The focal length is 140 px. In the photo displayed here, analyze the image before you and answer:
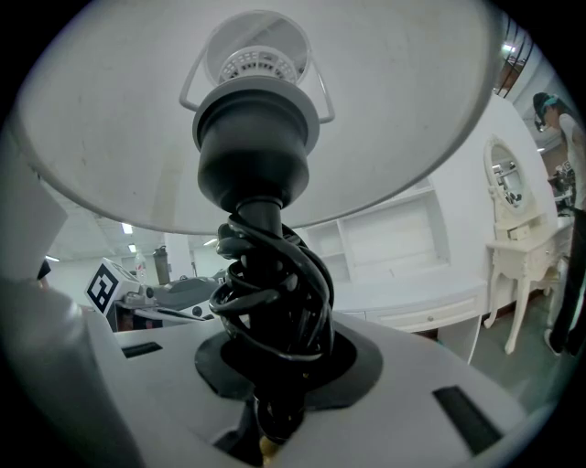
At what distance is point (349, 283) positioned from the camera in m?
0.96

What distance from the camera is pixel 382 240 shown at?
100.4cm

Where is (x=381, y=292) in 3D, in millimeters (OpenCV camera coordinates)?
(481, 323, 654)

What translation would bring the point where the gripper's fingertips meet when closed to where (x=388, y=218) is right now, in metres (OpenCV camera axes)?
(0.761, -0.177, 0.867)

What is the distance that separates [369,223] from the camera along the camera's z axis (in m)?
1.06

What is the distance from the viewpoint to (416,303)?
0.44m

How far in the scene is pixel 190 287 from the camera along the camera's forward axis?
579 millimetres

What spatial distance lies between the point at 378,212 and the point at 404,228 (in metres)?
0.24

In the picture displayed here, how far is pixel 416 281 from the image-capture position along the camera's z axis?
61.8cm

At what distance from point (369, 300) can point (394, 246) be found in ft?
1.89

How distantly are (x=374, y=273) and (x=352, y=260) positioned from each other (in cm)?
21.4

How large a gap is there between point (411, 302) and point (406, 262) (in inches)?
22.73

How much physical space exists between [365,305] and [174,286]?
92.7 cm

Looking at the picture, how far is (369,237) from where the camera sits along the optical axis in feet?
3.47

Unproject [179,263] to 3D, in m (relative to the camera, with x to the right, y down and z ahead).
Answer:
(-1.191, 0.305, 1.176)

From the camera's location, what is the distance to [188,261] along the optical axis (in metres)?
1.26

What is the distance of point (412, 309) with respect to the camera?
1.445 ft

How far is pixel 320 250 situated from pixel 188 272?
138.8 cm

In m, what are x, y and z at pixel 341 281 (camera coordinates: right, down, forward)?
(0.389, 0.387, 1.078)
